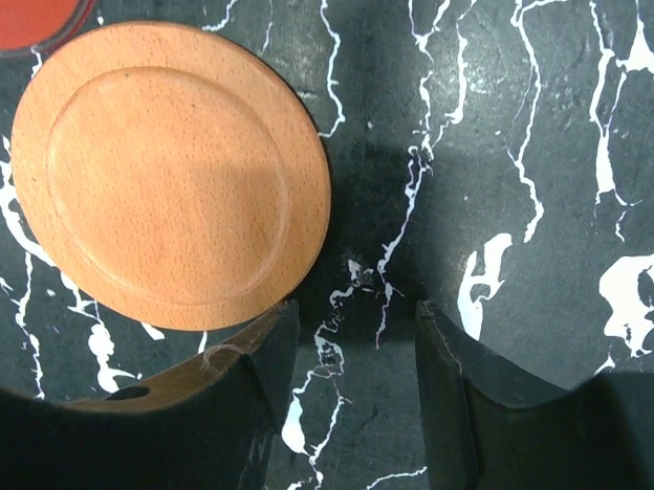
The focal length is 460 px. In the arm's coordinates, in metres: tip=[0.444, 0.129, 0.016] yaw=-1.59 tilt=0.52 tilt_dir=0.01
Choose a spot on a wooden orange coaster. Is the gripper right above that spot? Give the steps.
Wooden orange coaster: at (168, 173)
Going straight down, the gripper lands at: (353, 305)
Error right in the image: about -0.051 m
Error up in the image: about 0.046 m
Image right, in the arm's axes = (cos(yaw), sin(yaw)) = (cos(-1.59), sin(-1.59)) = (-0.019, -1.000)
Image up, in the arm's axes = (-sin(yaw), cos(yaw)) = (1.000, -0.019)
Move = error right * image right + error up * image up = -0.051 * (-0.019, -1.000) + 0.046 * (1.000, -0.019) = (0.047, 0.050) m
Goal = tip + move = (0.444, 0.129) + (0.047, 0.050) = (0.491, 0.179) m
Length of the move = sqrt(0.047^2 + 0.050^2) = 0.069 m
Lined up (within 0.02 m)? 0.069 >= 0.02, so no
